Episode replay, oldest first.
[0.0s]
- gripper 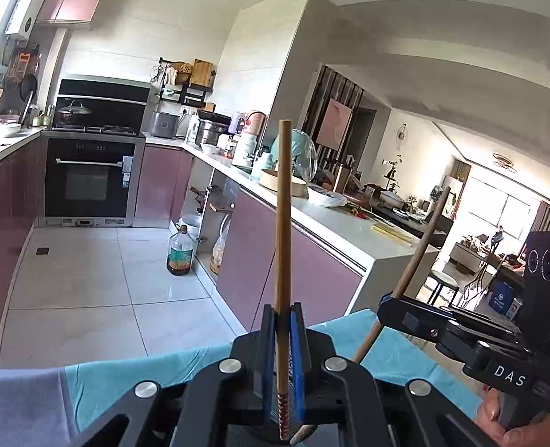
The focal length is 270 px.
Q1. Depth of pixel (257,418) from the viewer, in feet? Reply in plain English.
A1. The estimated depth of pixel (257,418) from the camera is 0.2 feet.

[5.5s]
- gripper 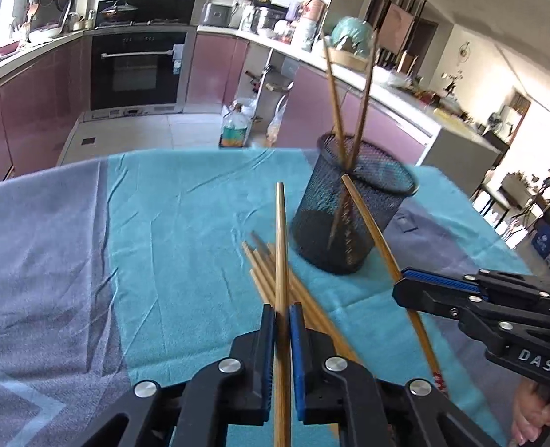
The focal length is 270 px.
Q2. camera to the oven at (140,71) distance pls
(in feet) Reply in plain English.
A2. In camera coordinates, the oven at (140,71) has a depth of 5.6 feet.

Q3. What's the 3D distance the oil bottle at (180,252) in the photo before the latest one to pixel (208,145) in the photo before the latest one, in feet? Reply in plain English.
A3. The straight-line distance between the oil bottle at (180,252) in the photo before the latest one and pixel (208,145) in the photo before the latest one is 2.5 feet.

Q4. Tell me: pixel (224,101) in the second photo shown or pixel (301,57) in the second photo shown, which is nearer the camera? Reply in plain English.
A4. Looking at pixel (224,101) in the second photo shown and pixel (301,57) in the second photo shown, the camera sits closer to pixel (301,57) in the second photo shown.

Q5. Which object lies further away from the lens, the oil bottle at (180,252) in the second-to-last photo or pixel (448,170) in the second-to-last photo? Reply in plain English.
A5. From the camera's viewpoint, the farther of the oil bottle at (180,252) in the second-to-last photo and pixel (448,170) in the second-to-last photo is pixel (448,170) in the second-to-last photo.

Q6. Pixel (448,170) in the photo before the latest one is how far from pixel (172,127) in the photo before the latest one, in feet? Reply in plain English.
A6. Straight-line distance, pixel (172,127) in the photo before the latest one to pixel (448,170) in the photo before the latest one: 20.7 feet.

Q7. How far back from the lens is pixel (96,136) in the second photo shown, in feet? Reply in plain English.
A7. The z-distance from the camera to pixel (96,136) in the second photo shown is 5.3 feet.

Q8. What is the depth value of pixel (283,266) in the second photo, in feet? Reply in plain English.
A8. In camera coordinates, pixel (283,266) in the second photo has a depth of 0.5 feet.

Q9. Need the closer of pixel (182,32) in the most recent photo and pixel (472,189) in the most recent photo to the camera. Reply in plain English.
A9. From the camera's viewpoint, the closer of pixel (182,32) in the most recent photo and pixel (472,189) in the most recent photo is pixel (472,189) in the most recent photo.

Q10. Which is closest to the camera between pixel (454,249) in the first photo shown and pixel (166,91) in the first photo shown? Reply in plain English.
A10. Of pixel (454,249) in the first photo shown and pixel (166,91) in the first photo shown, the lower depth value goes to pixel (166,91) in the first photo shown.

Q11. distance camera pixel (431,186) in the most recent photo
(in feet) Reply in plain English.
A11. The depth at pixel (431,186) in the most recent photo is 1.5 feet.

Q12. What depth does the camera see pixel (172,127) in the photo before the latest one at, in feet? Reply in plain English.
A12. Measured from the camera, pixel (172,127) in the photo before the latest one is 6.9 feet away.

